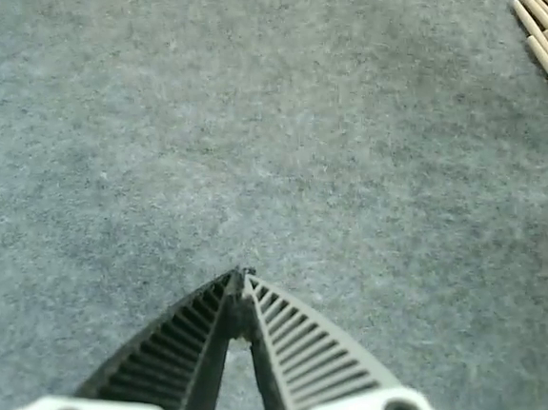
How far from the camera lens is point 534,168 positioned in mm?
238

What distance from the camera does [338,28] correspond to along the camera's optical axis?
0.303 metres

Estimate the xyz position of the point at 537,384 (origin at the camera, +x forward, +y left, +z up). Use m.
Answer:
(0.184, -0.112, -0.077)

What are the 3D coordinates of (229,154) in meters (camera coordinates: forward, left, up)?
(0.251, 0.026, 0.030)

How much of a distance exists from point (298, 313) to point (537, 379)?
140mm

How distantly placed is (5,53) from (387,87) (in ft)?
0.870

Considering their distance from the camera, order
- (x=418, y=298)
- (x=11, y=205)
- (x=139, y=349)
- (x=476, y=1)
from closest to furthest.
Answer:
(x=139, y=349), (x=418, y=298), (x=11, y=205), (x=476, y=1)

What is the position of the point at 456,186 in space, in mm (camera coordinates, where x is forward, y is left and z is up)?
(234, -98, 10)

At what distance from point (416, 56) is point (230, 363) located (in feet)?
0.732

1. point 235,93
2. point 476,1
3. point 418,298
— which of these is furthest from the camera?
point 476,1

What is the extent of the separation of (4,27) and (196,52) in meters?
0.152

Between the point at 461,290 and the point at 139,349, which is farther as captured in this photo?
the point at 461,290

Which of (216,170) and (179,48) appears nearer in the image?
(216,170)

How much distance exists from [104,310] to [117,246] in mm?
34

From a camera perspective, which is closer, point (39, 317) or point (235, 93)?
point (39, 317)

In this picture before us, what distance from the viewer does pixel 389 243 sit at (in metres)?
0.219

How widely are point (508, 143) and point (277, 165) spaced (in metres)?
0.131

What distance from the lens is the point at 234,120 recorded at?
10.42 inches

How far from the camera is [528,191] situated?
0.758 ft

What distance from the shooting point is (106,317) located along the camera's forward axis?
0.676ft

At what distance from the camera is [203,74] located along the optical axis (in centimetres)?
28.6

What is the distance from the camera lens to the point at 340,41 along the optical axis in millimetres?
296

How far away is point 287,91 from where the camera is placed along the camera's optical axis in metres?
0.274
